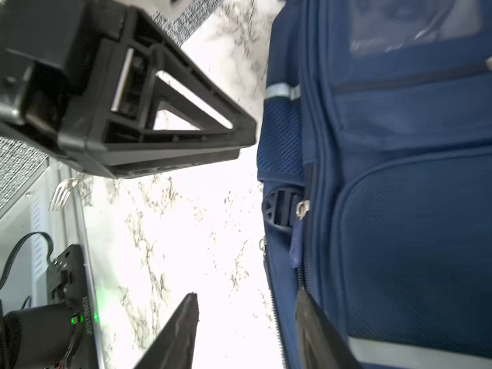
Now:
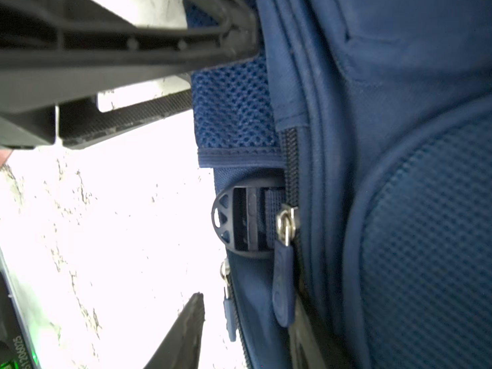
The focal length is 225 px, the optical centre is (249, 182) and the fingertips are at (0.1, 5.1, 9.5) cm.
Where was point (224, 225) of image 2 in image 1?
[268, 209]
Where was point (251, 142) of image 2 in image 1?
[288, 169]
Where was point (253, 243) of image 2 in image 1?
[284, 220]
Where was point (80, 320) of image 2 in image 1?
[148, 284]
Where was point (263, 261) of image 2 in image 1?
[287, 233]
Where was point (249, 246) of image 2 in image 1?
[282, 222]
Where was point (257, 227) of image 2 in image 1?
[287, 212]
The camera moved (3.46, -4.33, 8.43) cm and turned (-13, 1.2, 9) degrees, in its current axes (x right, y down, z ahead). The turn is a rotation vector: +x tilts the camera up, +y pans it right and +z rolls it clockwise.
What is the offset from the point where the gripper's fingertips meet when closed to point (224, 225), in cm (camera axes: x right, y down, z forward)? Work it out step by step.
In image 1: (268, 209)
Lens distortion: small
With the camera's turn undone = (268, 209) rotated by (13, -1.2, -9) degrees = (263, 155)
Shift in y = 155 − 225 = -70 px
Pixels from centre = 155 − 182 = -27 px
Depth = (focal length × move down − pixels from centre × move ahead) / shift = (225 × (-4.33) − (-27) × 8.43) / (-70) = (-974.25 − (-227.61)) / (-70) = -746.64 / (-70) = 10.7 cm
Right of the camera = (x − centre x) × depth / focal length = (224 − 249) × 10.7 / 225 = -1.2 cm
Down from the camera = (y − centre y) × depth / focal length = (225 − 182) × 10.7 / 225 = 2.0 cm
From the fingertips = (right, down, depth) − fingertips = (-1.2, 2.0, 10.7) − (0.1, 5.1, 9.5) = (-1.3, -3.1, 1.2) cm
Would the fingertips close on that exact spot? no
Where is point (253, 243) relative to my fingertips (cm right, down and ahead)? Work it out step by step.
In image 1: (284, 220)
Lens distortion: small
With the camera's turn undone = (284, 220) rotated by (13, -1.2, -9) degrees = (280, 163)
Shift in y = 163 − 243 = -80 px
Pixels from centre = 163 − 182 = -19 px
Depth = (focal length × move down − pixels from centre × move ahead) / shift = (225 × (-4.33) − (-19) × 8.43) / (-80) = (-974.25 − (-160.17)) / (-80) = -814.08 / (-80) = 10.2 cm
Right of the camera ≈ 0.2 cm
Down from the camera ≈ 2.6 cm
From the fingertips = (right, down, depth) − fingertips = (0.2, 2.6, 10.2) − (0.1, 5.1, 9.5) = (0.1, -2.5, 0.7) cm
Would the fingertips close on that exact spot? no
